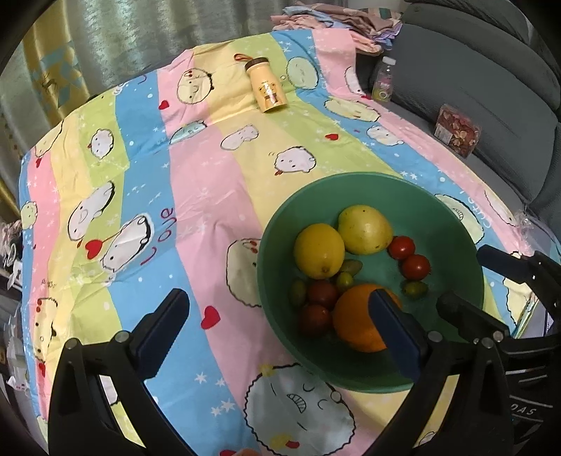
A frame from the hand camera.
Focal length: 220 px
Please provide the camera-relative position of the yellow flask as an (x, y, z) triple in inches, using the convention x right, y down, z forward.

(-1.5, -13.2, 16.4)

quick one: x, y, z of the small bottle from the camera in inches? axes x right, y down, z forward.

(12.3, -18.2, 19.3)

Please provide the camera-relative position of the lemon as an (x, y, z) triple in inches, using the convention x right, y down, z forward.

(1.4, 0.8, 7.9)

